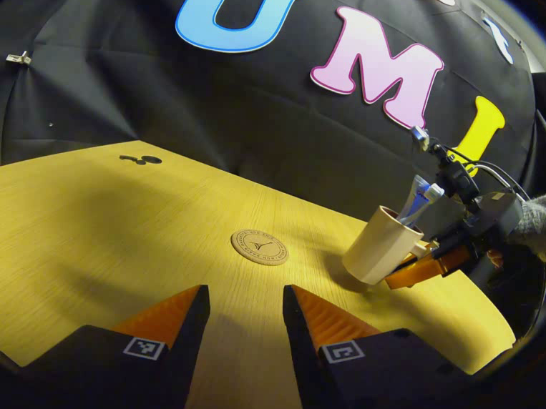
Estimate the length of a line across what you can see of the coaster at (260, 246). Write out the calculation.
Real size ≈ 9.2 cm
Edge pixels: (231, 236), (287, 258)
Size in the image = √((287 − 231)² + (258 − 236)²) = 60 px
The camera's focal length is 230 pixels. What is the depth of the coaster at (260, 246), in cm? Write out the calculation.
Distance = focal length × real size ÷ size in the image = 230 × 9.2 ÷ 60 = 35.3 cm
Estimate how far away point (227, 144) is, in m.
0.643
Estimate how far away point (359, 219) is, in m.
0.678
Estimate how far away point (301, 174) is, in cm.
64.9
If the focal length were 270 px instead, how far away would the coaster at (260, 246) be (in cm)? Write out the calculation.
Distance = focal length × real size ÷ size in the image = 270 × 9.2 ÷ 60 = 41.4 cm
